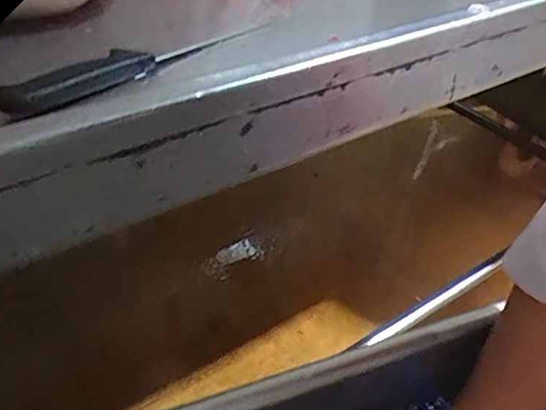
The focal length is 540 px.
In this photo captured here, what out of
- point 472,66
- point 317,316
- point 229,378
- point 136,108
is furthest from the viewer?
point 317,316

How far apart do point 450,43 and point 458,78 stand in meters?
0.05

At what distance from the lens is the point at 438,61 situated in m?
0.57

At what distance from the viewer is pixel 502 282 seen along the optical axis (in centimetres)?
115.1

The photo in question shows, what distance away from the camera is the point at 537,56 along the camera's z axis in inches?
27.08

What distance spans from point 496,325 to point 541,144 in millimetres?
1478

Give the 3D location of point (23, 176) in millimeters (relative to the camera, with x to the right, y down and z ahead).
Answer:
(-168, -19, 361)

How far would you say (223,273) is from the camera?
57.24 inches

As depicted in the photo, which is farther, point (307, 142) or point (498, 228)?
point (498, 228)

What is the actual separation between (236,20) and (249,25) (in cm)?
4.9

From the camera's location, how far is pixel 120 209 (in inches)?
16.88

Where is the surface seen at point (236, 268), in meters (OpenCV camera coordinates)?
(-0.102, 0.176, 1.484)

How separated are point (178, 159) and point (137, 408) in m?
0.83

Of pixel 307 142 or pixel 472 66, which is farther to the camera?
pixel 472 66

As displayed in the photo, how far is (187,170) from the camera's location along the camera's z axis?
449mm

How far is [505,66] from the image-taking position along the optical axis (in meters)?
0.66

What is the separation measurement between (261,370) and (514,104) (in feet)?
3.86

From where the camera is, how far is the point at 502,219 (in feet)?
6.21

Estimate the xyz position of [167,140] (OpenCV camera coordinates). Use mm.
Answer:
(-82, -50, 418)

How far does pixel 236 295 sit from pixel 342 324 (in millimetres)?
333

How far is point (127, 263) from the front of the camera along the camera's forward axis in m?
1.43

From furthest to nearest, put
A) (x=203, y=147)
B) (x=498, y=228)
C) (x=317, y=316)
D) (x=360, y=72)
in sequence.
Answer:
1. (x=498, y=228)
2. (x=317, y=316)
3. (x=360, y=72)
4. (x=203, y=147)

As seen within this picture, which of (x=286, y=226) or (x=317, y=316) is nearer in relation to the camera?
(x=317, y=316)
